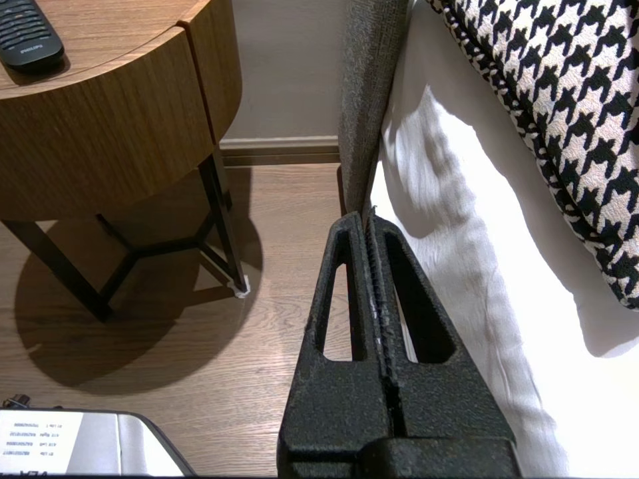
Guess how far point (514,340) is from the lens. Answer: 28.6 centimeters
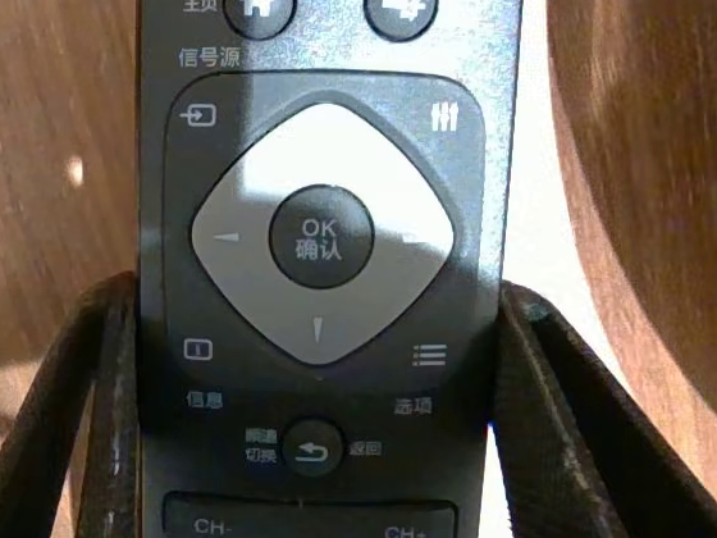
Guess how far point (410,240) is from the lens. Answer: 9.8 centimeters
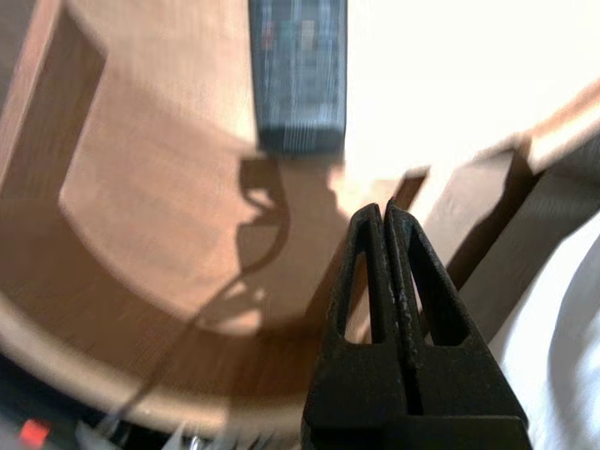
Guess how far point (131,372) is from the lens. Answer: 28.3 centimeters
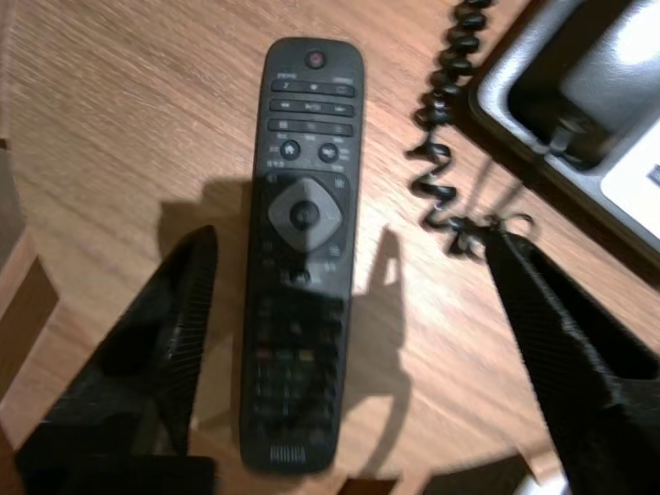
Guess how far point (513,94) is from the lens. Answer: 19.3 centimeters
